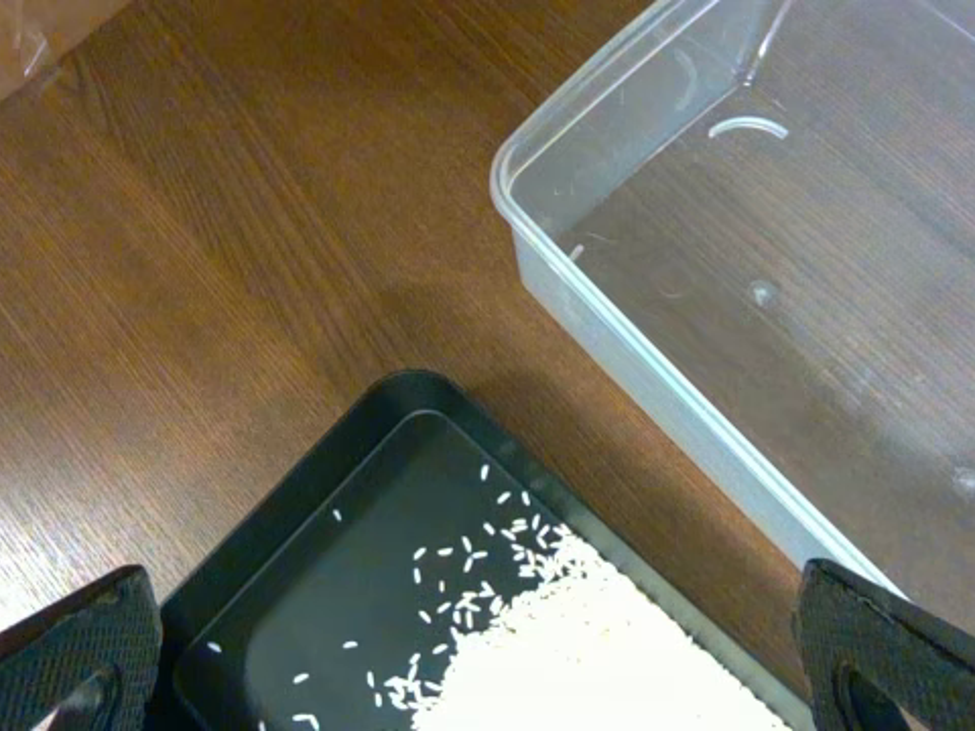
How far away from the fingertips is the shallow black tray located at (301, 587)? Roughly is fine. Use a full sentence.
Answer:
Measured at the fingertips, my distance to the shallow black tray is 9in.
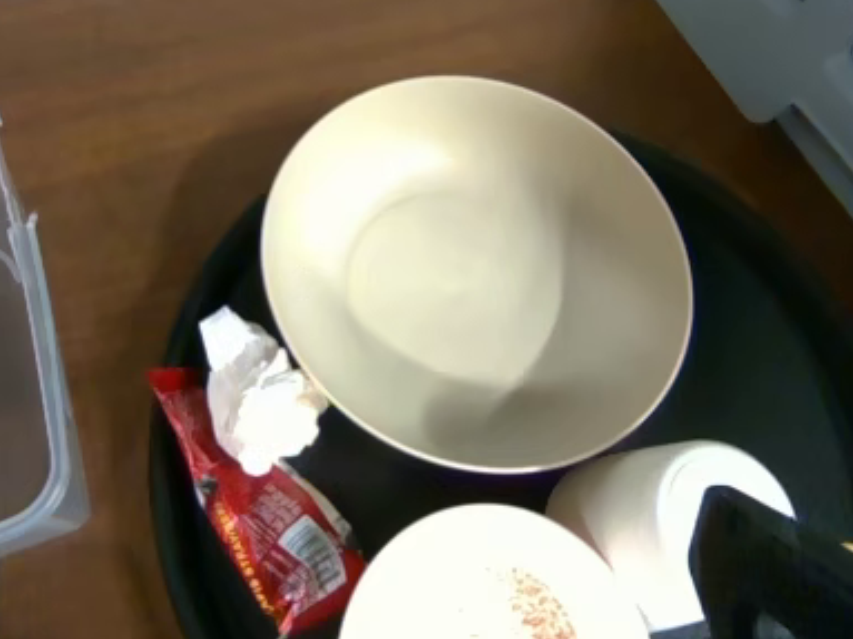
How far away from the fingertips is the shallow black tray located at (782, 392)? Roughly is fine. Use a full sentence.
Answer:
Measured at the fingertips, my distance to the shallow black tray is 14in.
